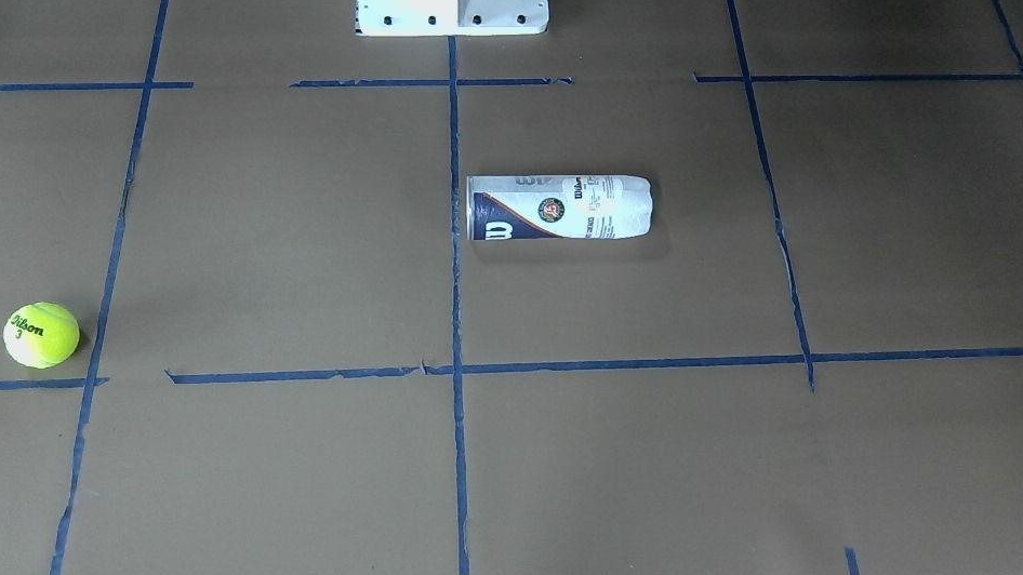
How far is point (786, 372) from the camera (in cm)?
84.8
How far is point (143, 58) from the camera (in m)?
0.985
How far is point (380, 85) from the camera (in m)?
0.983
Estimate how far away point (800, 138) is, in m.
0.982
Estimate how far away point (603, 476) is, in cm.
79.1
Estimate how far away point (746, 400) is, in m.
0.833
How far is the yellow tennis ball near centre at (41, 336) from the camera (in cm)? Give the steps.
Actual size: about 7.0 cm
Opposite edges: (41, 303), (41, 368)
Apparent size = 368 - 303 = 65 px
Focal length: about 750 px
Depth = focal length * actual size / apparent size = 750 * 7.0 / 65 = 80.8 cm
